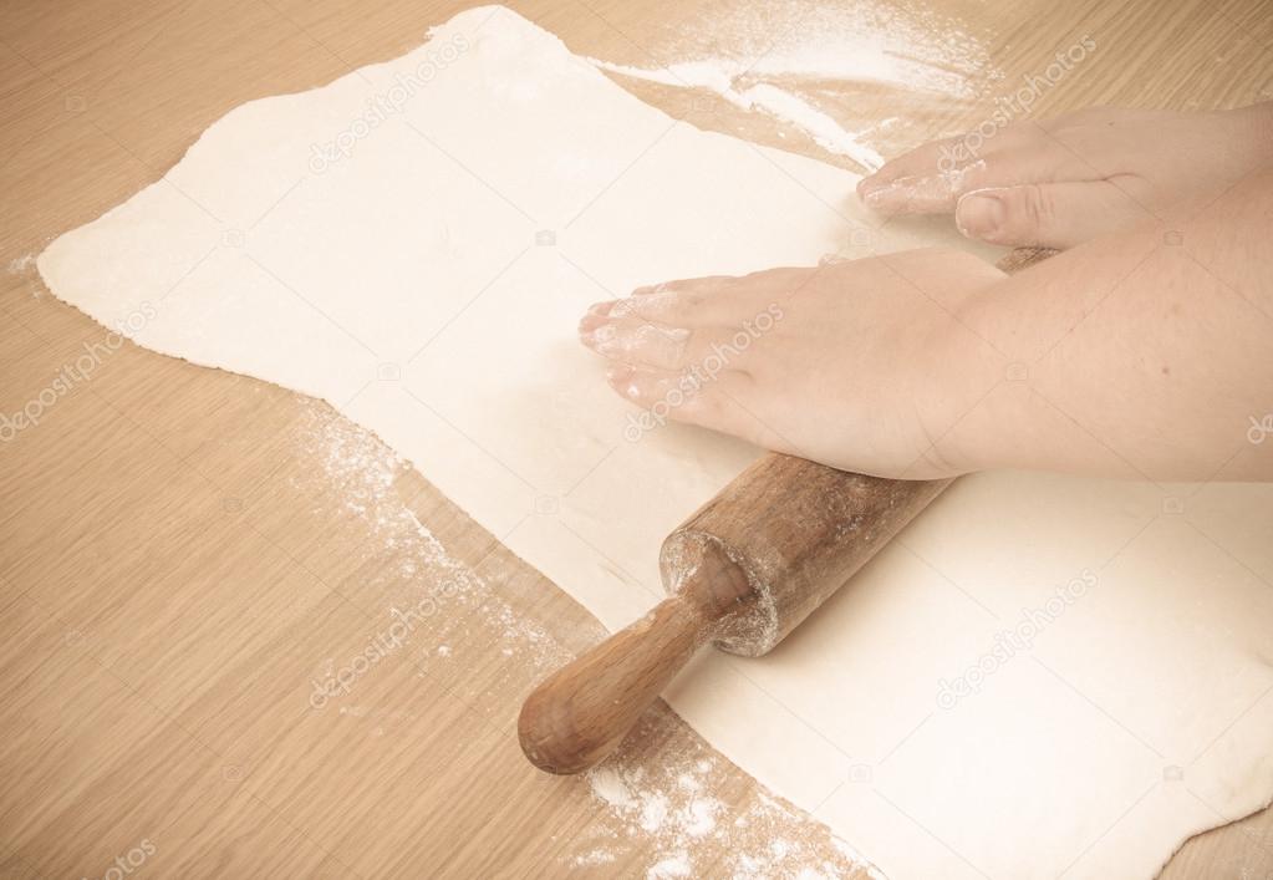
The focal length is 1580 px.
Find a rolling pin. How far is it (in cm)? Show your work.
Position in the image: (727, 593)
Opposite edges: (529, 757), (1048, 253)
Size in the image = sqrt((1048 - 529)^2 + (757 - 253)^2) = 723 px
Real size: about 27.6 cm
Depth = focal length * real size / size in the image = 1580 * 27.6 / 723 = 60.3 cm
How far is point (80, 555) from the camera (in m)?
0.658
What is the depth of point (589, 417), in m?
0.688
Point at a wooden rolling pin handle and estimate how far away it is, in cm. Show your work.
Position in the image: (626, 671)
Opposite edges: (530, 758), (741, 571)
Size in the image = sqrt((741 - 530)^2 + (758 - 571)^2) = 282 px
Real size: about 10.5 cm
Depth = focal length * real size / size in the image = 1580 * 10.5 / 282 = 58.8 cm
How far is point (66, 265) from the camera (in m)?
0.726
